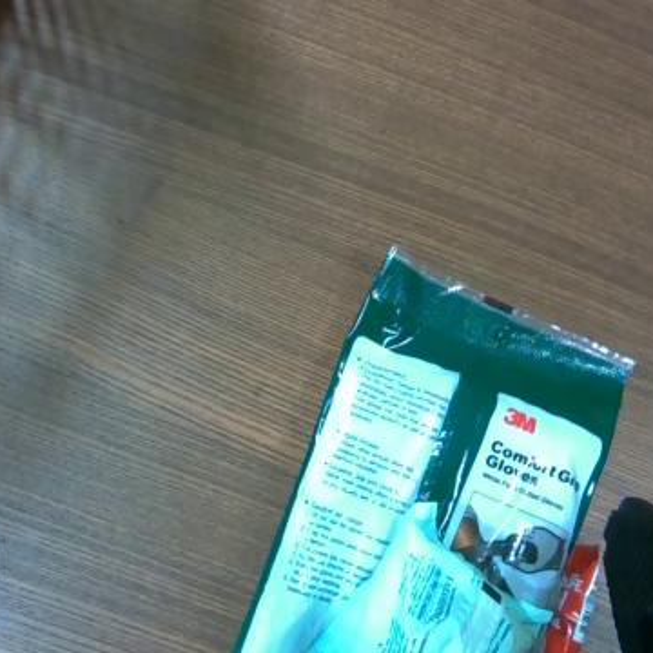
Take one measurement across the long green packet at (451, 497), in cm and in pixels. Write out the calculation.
Real size ≈ 12.7 cm
Edge pixels: (311, 447), (574, 541)
Size in the image = √((574 − 311)² + (541 − 447)²) = 279 px
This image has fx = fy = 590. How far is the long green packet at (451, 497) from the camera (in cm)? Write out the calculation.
Distance from the camera = focal length × real size ÷ size in the image = 590 × 12.7 ÷ 279 = 26.9 cm
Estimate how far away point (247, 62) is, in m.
0.305
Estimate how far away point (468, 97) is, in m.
0.313
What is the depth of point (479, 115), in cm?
31.2
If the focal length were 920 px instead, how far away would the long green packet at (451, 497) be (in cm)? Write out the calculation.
Distance from the camera = focal length × real size ÷ size in the image = 920 × 12.7 ÷ 279 = 41.9 cm
